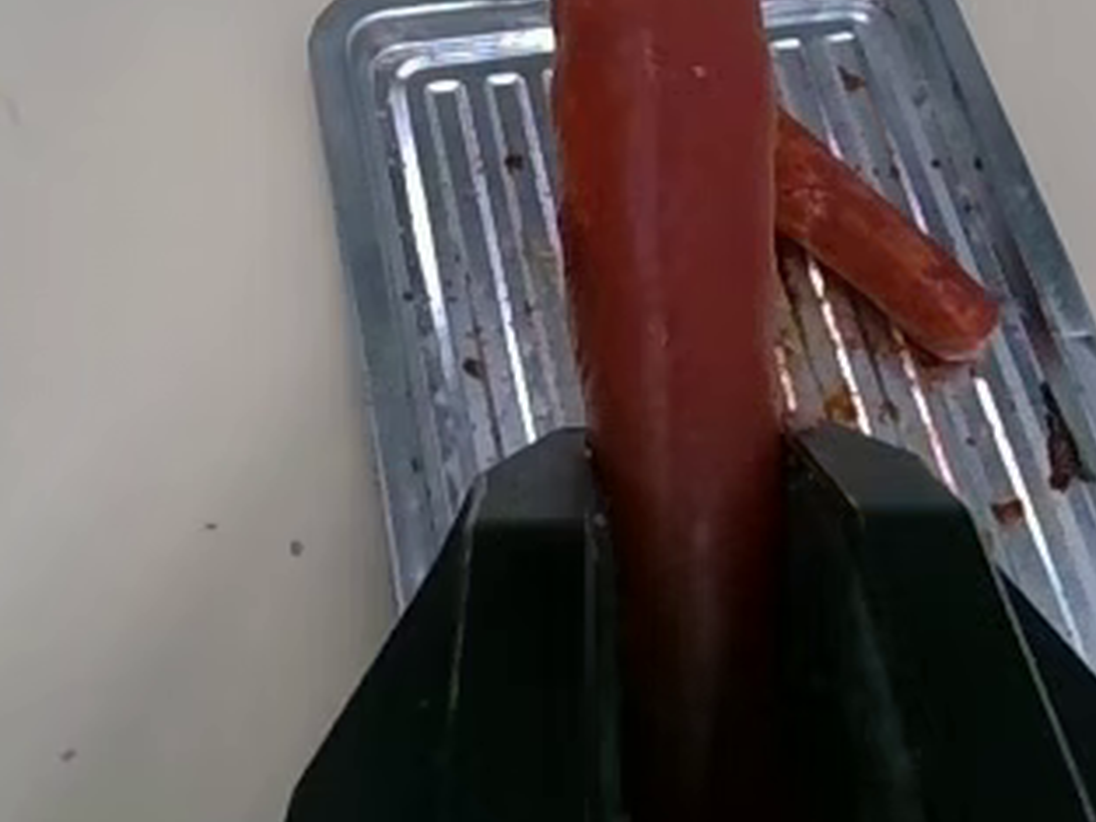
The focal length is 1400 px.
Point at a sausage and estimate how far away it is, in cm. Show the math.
Location: (831, 211)
Edges: (842, 278), (897, 215)
Size in the image = sqrt((897 - 842)^2 + (278 - 215)^2) = 84 px
True size: about 1.6 cm
Depth = focal length * true size / size in the image = 1400 * 1.6 / 84 = 26.7 cm
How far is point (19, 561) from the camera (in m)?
0.252
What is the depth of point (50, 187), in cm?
28.4
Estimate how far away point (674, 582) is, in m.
0.086
